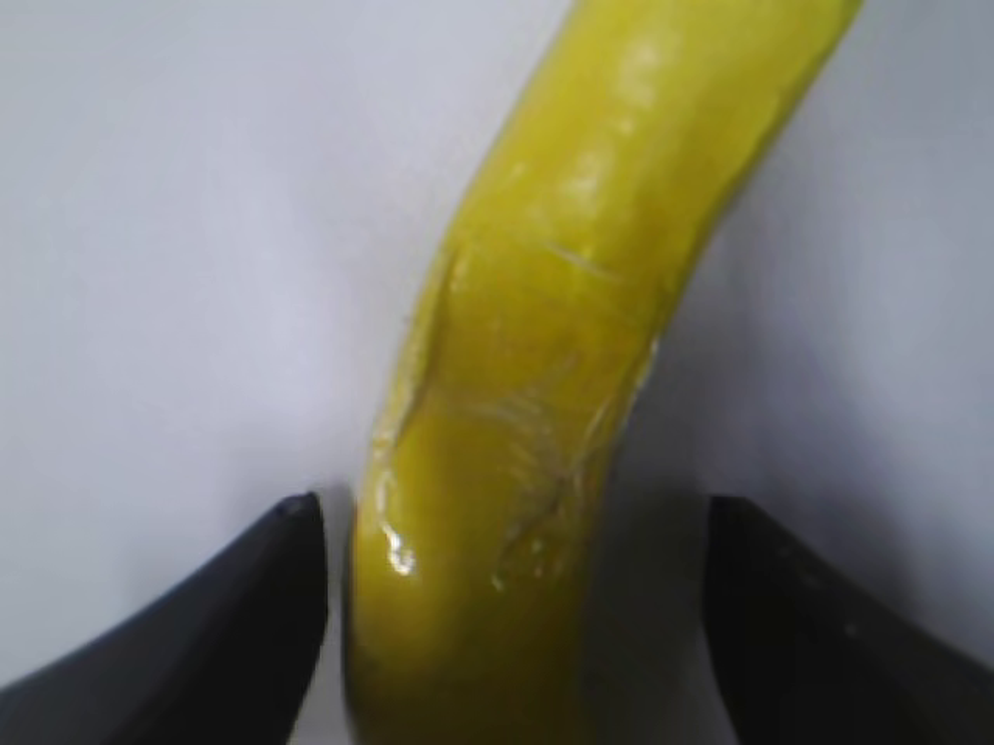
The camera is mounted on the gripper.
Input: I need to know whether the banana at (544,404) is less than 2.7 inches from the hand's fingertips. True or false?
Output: True.
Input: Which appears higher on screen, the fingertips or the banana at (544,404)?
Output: The banana at (544,404).
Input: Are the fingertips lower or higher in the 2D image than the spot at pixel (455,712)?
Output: Higher.
